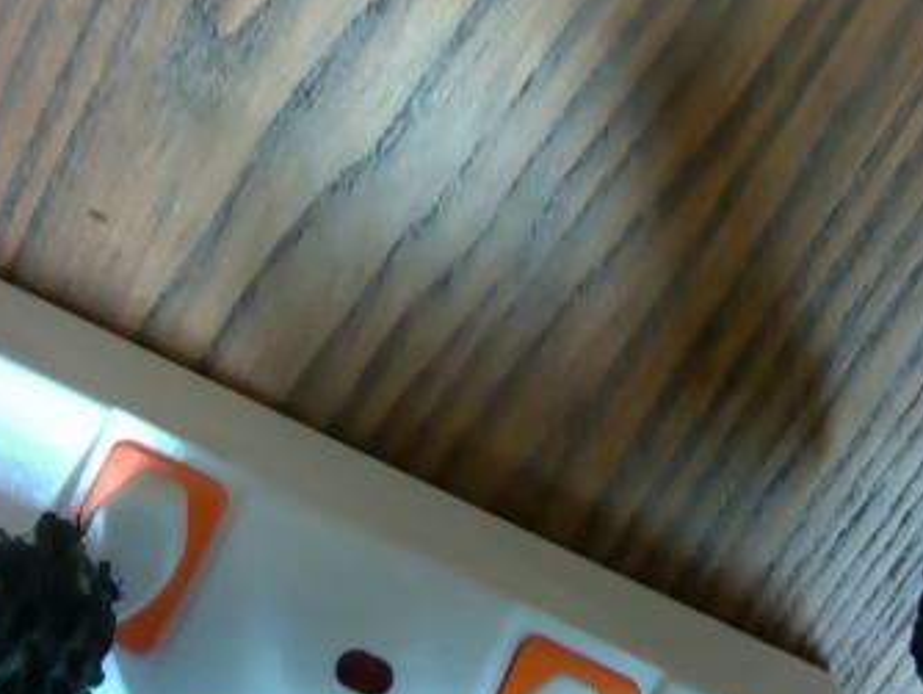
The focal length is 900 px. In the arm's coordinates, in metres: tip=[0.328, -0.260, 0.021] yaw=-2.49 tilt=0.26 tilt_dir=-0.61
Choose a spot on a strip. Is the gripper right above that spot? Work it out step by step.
Strip: at (297, 587)
Going straight down, the gripper lands at: (550, 465)
Gap right in the picture: about -0.028 m
Gap up in the picture: about -0.007 m
Picture right, in the arm's axes = (cos(yaw), sin(yaw)) = (cos(-2.49), sin(-2.49)) = (-0.795, -0.606)
Picture up, in the arm's axes = (-sin(yaw), cos(yaw)) = (0.606, -0.795)
Move = gap right * picture right + gap up * picture up = -0.028 * (-0.795, -0.606) + (-0.007) * (0.606, -0.795) = (0.018, 0.023) m
New position = tip + move = (0.328, -0.260) + (0.018, 0.023) = (0.346, -0.237) m
Length of the move = sqrt(0.018^2 + 0.023^2) = 0.029 m
Lined up (within 0.02 m)? 0.029 >= 0.02, so no
